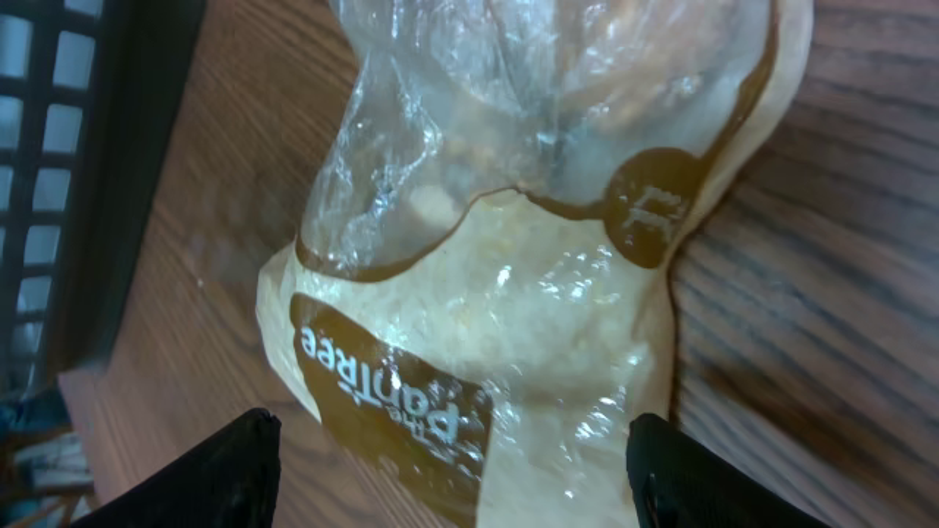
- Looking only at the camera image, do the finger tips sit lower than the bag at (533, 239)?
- Yes
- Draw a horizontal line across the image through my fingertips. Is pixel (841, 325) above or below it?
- Above
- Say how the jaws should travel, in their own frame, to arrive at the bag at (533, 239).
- Right by 15mm, then up by 33mm, then forward by 23mm
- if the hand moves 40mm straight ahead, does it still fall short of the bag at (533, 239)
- No
